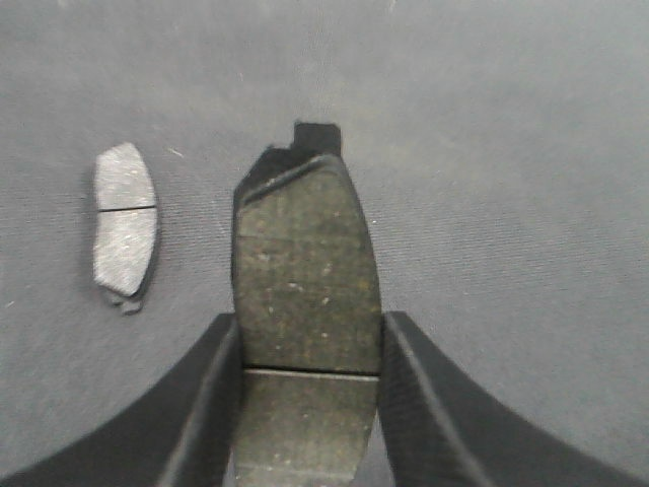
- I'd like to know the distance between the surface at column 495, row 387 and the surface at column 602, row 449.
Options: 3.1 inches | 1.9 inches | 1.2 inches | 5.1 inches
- 3.1 inches
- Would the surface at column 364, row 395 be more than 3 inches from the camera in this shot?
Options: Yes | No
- Yes
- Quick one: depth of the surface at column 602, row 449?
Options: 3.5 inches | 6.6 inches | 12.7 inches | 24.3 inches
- 12.7 inches
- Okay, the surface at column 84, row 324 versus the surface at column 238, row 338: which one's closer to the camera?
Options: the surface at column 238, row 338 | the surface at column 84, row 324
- the surface at column 238, row 338
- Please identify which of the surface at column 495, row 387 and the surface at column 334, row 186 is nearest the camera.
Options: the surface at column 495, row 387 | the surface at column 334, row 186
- the surface at column 334, row 186
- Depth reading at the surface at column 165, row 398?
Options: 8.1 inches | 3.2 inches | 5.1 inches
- 3.2 inches
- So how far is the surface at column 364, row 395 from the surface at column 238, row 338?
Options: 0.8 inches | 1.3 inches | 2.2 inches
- 1.3 inches
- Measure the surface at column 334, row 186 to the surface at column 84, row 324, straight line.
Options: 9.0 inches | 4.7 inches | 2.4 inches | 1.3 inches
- 9.0 inches
